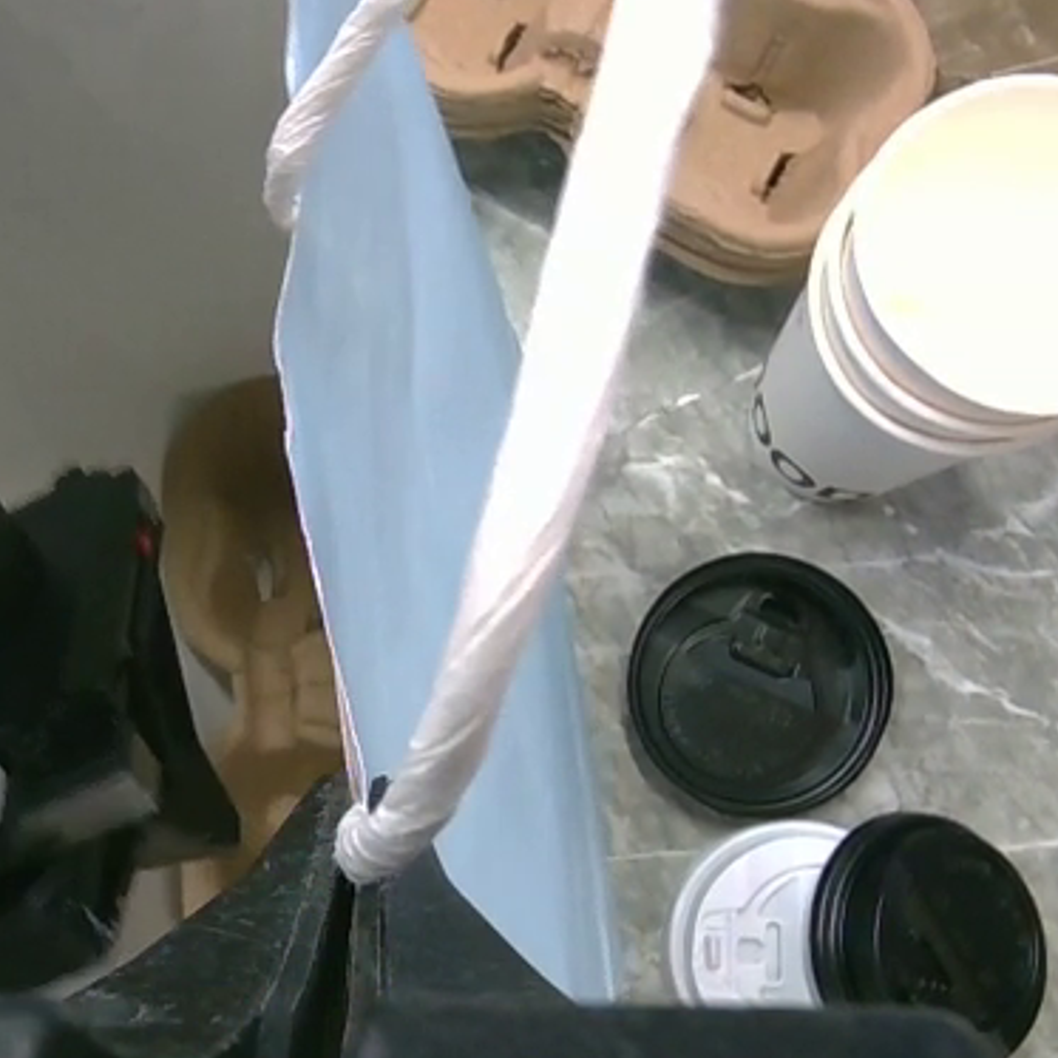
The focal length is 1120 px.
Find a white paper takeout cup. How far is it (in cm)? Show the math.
Pixel: (988, 276)
Endpoints: (896, 130), (1040, 439)
Span in pixels = √((1040 - 896)² + (439 - 130)²) = 341 px
Actual span ≈ 8.5 cm
Distance = focal length × actual span / span in pixels = 1120 × 8.5 / 341 = 27.9 cm
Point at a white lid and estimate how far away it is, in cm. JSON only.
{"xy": [747, 917], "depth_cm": 37.5}
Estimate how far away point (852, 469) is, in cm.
35.3
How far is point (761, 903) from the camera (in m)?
0.375
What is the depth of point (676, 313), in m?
0.421
